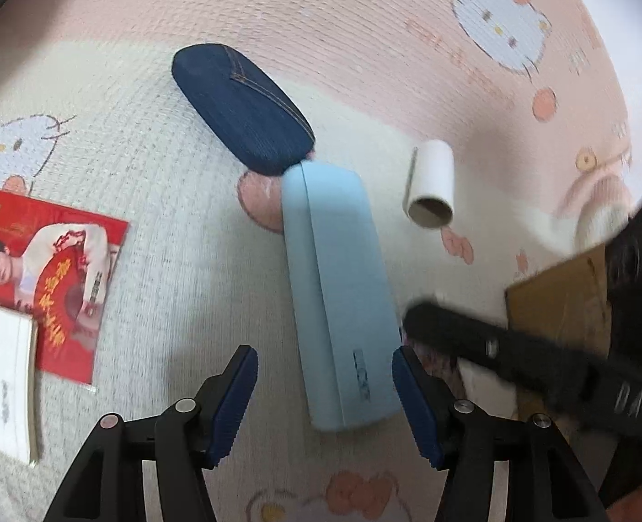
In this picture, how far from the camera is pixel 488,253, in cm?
29.7cm
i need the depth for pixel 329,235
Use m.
0.158m
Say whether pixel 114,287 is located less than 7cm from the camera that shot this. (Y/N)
N
